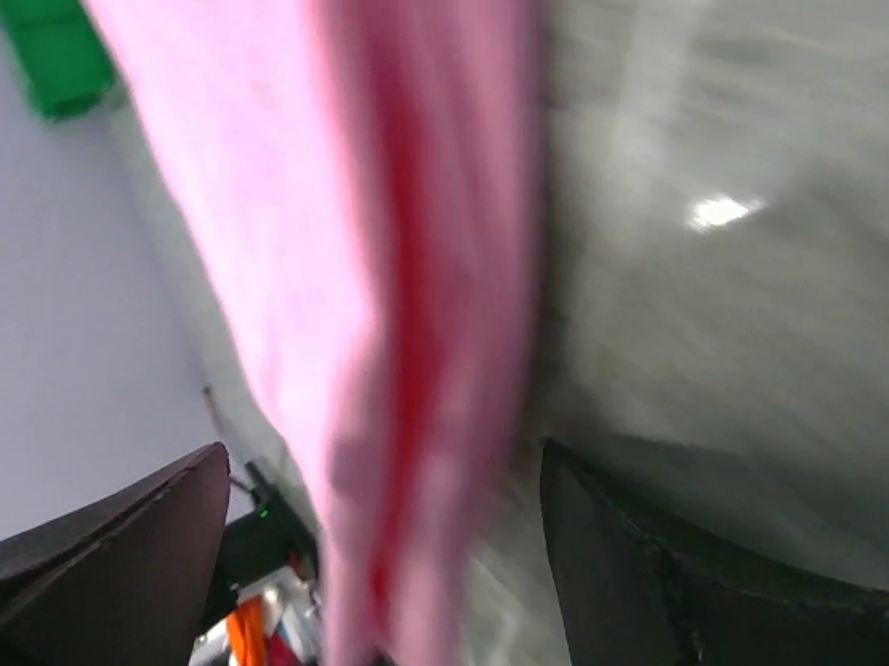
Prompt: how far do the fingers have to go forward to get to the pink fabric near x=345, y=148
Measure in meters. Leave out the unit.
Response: 0.024

